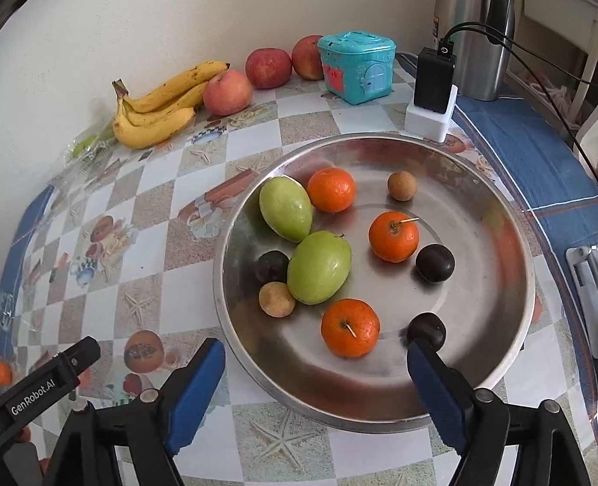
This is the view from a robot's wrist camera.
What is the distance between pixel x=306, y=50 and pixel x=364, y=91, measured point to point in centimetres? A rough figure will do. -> 13 cm
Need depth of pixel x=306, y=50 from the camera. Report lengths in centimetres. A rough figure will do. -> 32 cm
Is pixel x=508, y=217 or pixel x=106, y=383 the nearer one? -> pixel x=508, y=217
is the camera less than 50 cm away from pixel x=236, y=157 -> yes
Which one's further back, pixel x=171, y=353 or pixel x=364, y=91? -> pixel x=364, y=91
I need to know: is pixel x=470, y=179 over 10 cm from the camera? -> yes
